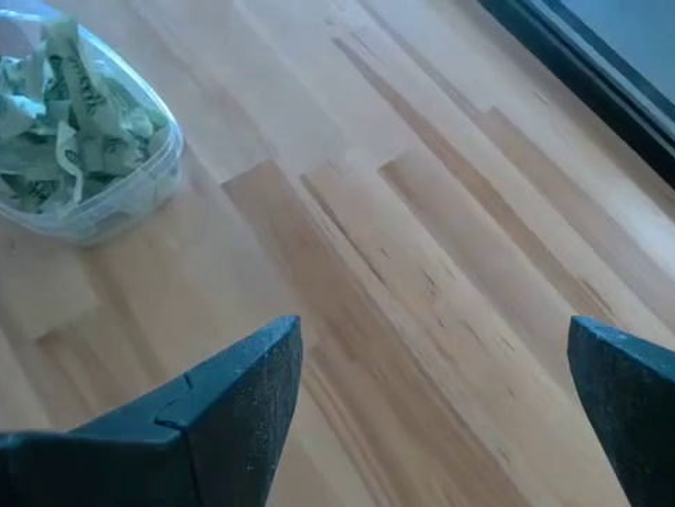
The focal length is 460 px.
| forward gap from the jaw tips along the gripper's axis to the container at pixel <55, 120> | 0.14 meters |
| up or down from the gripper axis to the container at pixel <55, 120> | up |
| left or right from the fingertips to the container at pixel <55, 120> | left |
